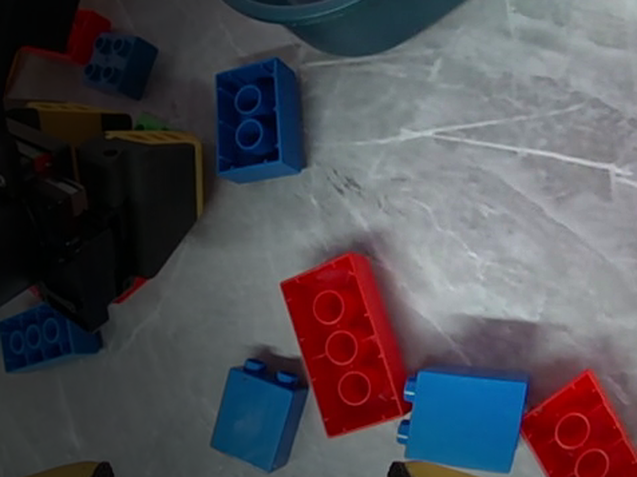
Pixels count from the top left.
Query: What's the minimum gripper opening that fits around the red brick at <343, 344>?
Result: Looks like 3.6 centimeters.
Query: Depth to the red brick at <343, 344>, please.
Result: 20.8 centimeters from the camera.
